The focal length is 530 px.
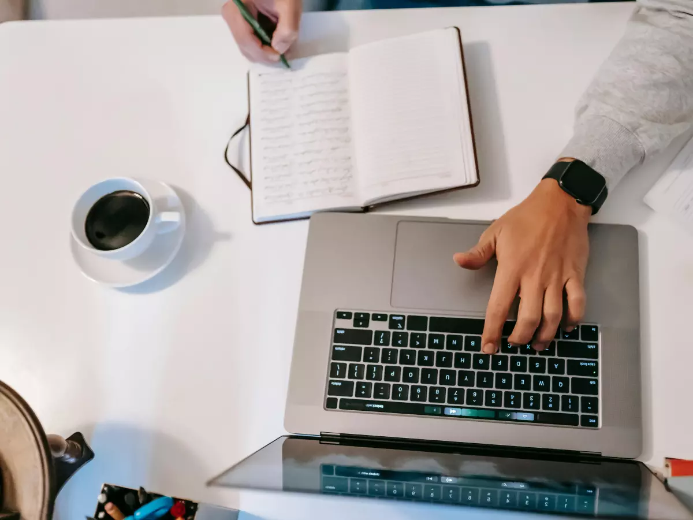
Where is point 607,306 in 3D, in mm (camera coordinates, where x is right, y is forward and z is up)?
(290, 585, -52)

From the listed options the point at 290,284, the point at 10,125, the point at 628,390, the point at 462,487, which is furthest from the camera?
the point at 10,125

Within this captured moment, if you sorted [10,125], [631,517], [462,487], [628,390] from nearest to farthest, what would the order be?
[631,517] → [462,487] → [628,390] → [10,125]

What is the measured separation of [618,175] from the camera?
62 cm

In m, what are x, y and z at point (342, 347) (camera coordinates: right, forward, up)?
(0.00, 0.60, -0.10)

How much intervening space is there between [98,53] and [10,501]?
632mm

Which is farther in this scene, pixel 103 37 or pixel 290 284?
pixel 103 37

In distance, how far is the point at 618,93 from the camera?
624 millimetres

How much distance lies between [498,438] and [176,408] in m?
0.37

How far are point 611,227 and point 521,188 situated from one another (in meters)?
0.11

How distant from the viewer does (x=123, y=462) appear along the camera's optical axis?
0.62 metres

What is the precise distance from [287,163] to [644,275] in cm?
46

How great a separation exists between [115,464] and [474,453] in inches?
16.4

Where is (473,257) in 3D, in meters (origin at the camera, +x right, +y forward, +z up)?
(0.14, 0.58, 0.00)

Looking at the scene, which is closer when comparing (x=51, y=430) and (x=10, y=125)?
(x=51, y=430)

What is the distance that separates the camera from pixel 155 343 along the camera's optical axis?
660 mm

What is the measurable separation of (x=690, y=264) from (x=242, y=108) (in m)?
0.61

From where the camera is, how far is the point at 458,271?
619 mm

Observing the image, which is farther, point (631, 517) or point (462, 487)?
point (462, 487)

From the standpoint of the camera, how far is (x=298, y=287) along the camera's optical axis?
25.9 inches

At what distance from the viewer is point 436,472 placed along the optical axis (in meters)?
0.50

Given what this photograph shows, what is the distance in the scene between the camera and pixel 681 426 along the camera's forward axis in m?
0.56

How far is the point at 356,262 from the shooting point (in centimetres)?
64
